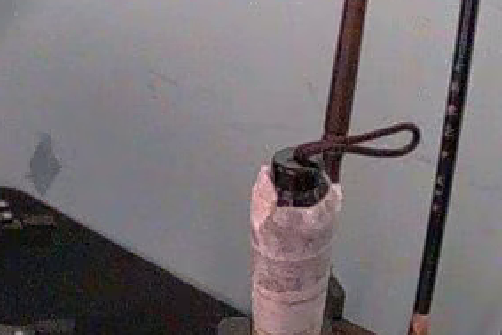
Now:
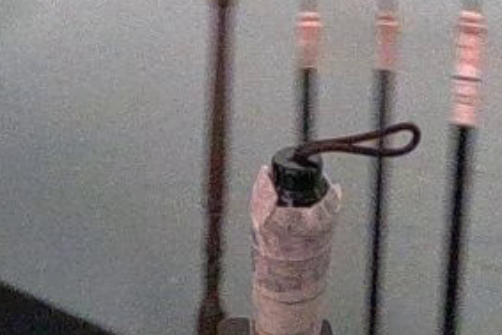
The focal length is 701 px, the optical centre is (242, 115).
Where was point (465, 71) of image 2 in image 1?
out of view
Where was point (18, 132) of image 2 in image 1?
[99, 59]
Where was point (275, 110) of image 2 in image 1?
[393, 51]
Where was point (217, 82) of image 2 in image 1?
[356, 2]
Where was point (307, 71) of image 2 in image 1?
out of view
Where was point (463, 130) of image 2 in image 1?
out of view
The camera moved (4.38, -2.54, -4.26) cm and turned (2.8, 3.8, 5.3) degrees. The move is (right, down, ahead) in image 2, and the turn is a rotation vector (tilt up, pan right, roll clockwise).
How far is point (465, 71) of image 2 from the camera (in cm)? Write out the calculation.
Same point in image 1: out of view, so can't triangulate
Depth by eye ≈ 30.6 cm
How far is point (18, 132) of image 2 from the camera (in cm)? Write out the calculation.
Same point in image 1: (99, 59)
Lens distortion: small
Corrected for the turn = (99, 59) rotated by (-2.8, -3.8, -5.3) degrees = (47, 108)
Parallax in x = 47 − 18 = 29 px
Pixels from centre = 47 − 242 = -195 px
Depth = (focal length × move right − pixels from centre × move ahead) / parallax = (701 × 4.38 − (-195) × (-4.26)) / 29 = (3070.38 − 830.7) / 29 = 2239.68 / 29 = 77.2 cm
